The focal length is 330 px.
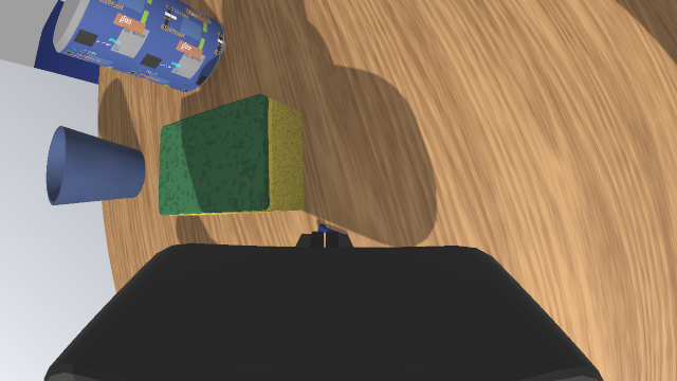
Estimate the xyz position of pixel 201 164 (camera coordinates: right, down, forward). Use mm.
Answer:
(-79, -15, 179)

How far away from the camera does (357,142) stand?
7.14 inches

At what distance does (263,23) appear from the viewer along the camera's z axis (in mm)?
218

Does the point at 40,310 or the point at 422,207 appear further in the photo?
the point at 40,310

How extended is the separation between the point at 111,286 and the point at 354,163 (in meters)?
0.542

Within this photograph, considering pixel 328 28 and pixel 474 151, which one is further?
pixel 328 28

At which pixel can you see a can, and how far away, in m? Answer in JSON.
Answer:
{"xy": [143, 39], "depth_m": 0.172}

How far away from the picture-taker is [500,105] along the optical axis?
0.486 ft

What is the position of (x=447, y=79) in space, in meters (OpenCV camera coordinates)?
(0.057, -0.058, 0.160)

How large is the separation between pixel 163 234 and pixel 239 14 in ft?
0.632

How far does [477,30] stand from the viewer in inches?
6.04

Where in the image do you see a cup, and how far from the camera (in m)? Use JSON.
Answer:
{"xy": [91, 168], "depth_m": 0.216}

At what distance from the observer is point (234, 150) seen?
16.8 cm

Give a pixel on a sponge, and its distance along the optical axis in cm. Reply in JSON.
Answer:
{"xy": [233, 160], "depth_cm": 16.8}

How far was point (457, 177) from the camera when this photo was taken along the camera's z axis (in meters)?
0.157

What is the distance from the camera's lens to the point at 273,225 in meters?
0.203

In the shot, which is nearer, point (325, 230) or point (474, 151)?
point (474, 151)

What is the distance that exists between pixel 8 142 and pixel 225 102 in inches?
19.50

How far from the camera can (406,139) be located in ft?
0.554

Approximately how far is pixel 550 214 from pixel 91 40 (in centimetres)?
26.8
